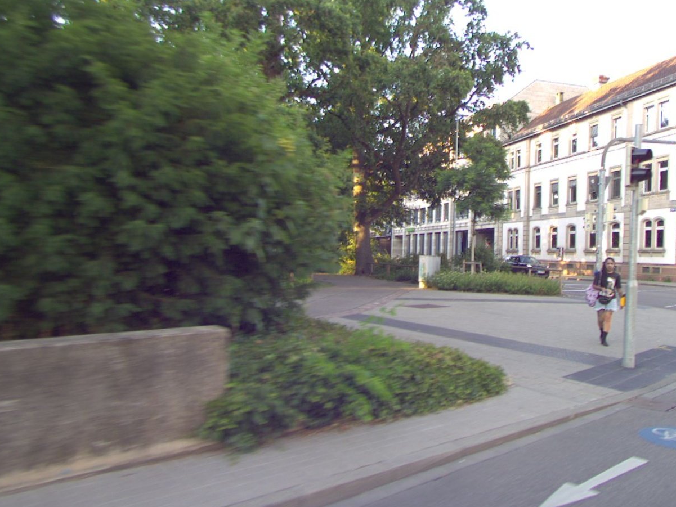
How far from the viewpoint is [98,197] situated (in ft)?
14.1

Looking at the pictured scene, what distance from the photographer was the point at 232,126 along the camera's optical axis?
5005 mm

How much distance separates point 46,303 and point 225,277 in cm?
163

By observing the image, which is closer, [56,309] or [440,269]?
[56,309]

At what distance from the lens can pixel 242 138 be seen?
5.02m

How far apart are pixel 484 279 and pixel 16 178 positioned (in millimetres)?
18497

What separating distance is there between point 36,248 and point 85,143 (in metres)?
0.82

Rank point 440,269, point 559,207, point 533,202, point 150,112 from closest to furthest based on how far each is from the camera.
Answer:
point 150,112 < point 440,269 < point 559,207 < point 533,202

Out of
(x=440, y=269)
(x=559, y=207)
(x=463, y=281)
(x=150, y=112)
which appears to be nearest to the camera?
(x=150, y=112)

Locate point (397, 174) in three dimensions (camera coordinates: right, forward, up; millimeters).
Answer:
(3500, 32567, 4411)

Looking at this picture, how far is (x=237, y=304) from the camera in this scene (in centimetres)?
567

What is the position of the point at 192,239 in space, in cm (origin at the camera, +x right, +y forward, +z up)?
(-120, 474, 11)

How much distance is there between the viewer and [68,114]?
4.49 m

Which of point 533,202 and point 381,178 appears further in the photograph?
point 533,202

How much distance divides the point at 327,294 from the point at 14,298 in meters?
13.5

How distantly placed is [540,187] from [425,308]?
3906 centimetres

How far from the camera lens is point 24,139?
14.3 ft

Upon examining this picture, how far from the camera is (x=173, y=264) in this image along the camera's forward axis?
5.10 metres

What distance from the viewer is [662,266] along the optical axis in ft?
112

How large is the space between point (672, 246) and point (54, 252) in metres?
36.9

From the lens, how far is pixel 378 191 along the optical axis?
122ft

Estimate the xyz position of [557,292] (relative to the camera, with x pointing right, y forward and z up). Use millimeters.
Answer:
(8167, 20114, -1382)

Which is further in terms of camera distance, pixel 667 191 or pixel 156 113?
pixel 667 191
